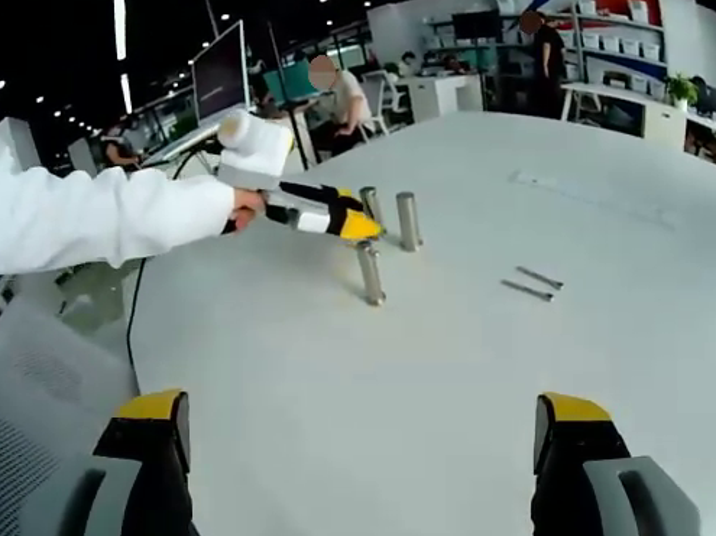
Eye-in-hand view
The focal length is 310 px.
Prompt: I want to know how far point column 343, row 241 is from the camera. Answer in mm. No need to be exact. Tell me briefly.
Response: About 389 mm from the camera.

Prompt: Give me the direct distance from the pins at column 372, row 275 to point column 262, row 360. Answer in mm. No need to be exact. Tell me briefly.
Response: About 123 mm, straight-line.

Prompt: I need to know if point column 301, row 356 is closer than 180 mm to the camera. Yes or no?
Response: no

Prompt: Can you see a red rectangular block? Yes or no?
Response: no

